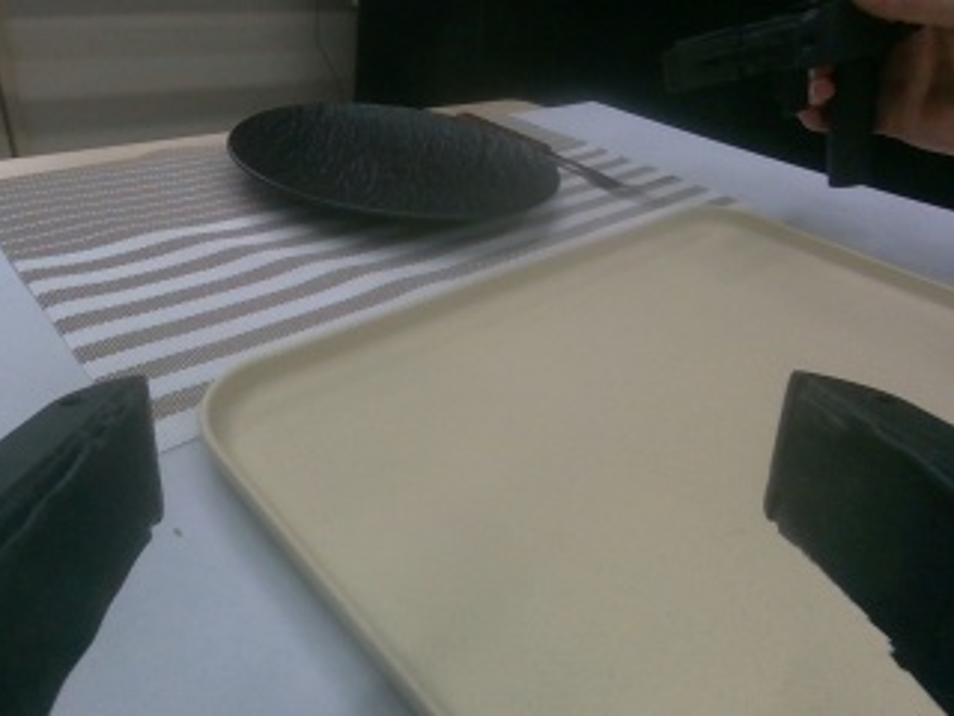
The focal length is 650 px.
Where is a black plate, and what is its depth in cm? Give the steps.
Pixel: (380, 159)
Edge pixels: (228, 143), (560, 180)
Size in the image = sqrt((560 - 228)^2 + (180 - 143)^2) = 334 px
Real size ≈ 20.6 cm
Distance = focal length * real size / size in the image = 650 * 20.6 / 334 = 40.1 cm
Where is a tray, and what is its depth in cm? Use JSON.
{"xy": [490, 454], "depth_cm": 22.1}
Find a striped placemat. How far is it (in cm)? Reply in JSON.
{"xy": [180, 267], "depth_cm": 30.9}
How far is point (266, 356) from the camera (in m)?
0.236
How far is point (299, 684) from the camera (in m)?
0.152
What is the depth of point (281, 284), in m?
0.304
